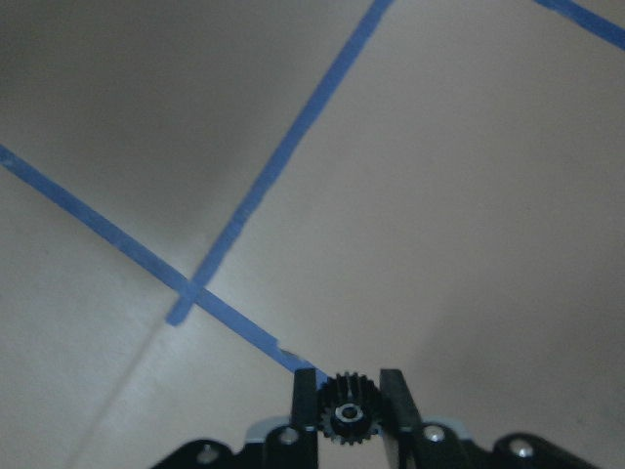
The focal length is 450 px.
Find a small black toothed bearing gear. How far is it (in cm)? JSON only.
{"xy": [350, 400], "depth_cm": 14.6}
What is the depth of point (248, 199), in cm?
25.5
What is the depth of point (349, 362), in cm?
24.1
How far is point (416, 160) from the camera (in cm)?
24.6
